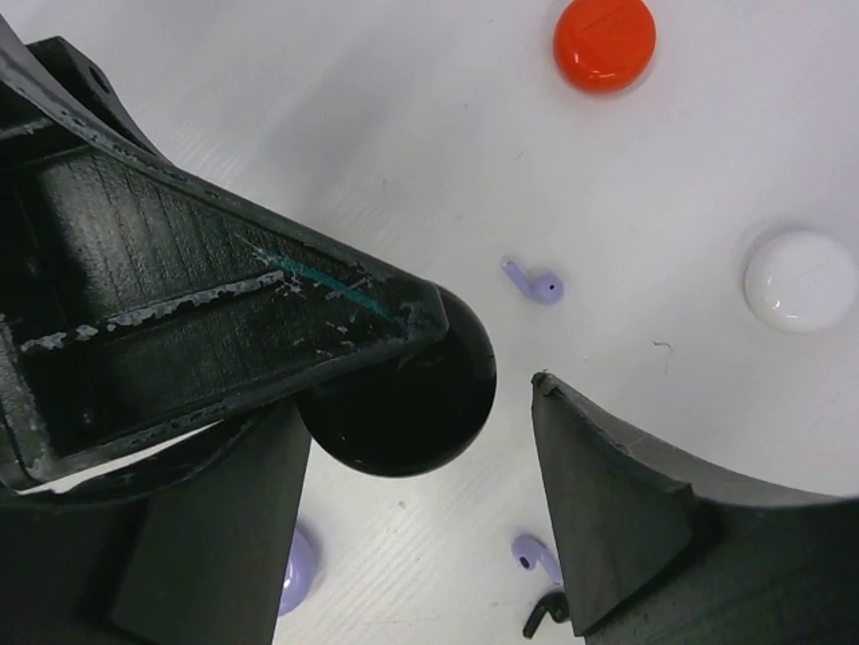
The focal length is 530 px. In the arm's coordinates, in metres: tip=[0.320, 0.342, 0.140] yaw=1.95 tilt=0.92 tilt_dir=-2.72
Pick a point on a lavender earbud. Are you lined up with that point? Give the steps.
Lavender earbud: pixel (544, 289)
Going straight down, the gripper lands at: (423, 383)
Offset right in the picture ≈ 0.053 m
Offset up in the picture ≈ 0.037 m
Picture right, in the arm's axes = (cos(yaw), sin(yaw)) = (cos(1.95), sin(1.95)) = (-0.370, 0.929)
Picture up, in the arm's axes = (-sin(yaw), cos(yaw)) = (-0.929, -0.370)
Move = offset right × picture right + offset up × picture up = 0.053 × (-0.370, 0.929) + 0.037 × (-0.929, -0.370) = (-0.054, 0.036) m
New position = tip + move = (0.320, 0.342) + (-0.054, 0.036) = (0.266, 0.378) m
Length of the move = √((-0.054)² + 0.036²) = 0.065 m
Lined up (within 0.02 m)? 0.065 ≥ 0.02, so no
